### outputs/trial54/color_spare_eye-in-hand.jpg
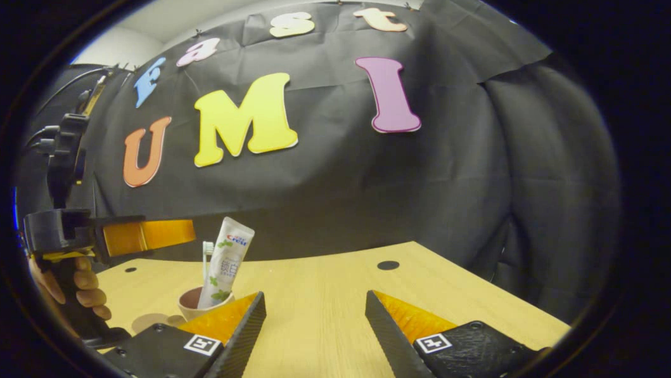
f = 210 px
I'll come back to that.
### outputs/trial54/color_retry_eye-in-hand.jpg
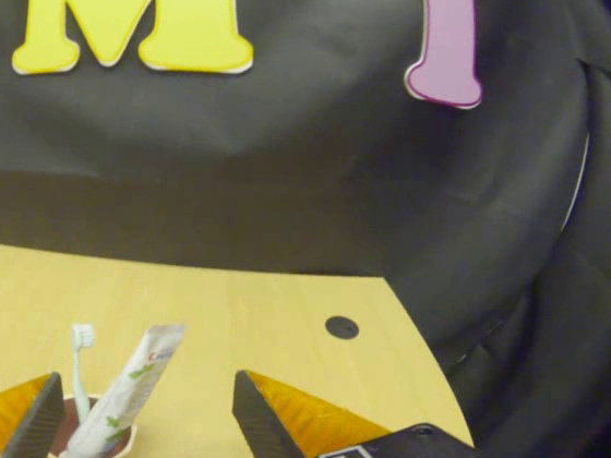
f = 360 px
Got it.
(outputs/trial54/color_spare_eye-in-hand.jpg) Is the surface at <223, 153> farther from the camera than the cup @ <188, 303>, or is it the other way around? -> surface at <223, 153>
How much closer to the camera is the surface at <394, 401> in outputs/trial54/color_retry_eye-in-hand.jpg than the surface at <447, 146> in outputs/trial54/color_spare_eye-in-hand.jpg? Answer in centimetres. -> 15.0
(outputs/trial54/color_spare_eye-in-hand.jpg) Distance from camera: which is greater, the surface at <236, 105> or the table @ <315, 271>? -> surface at <236, 105>
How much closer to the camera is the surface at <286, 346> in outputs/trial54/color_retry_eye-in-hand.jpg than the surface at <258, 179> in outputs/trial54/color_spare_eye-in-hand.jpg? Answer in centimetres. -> 9.5
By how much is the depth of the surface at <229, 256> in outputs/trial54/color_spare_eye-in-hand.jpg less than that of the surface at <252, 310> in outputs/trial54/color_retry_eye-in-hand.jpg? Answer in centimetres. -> 30.3
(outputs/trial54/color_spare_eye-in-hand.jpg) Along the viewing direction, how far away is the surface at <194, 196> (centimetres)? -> 52.9
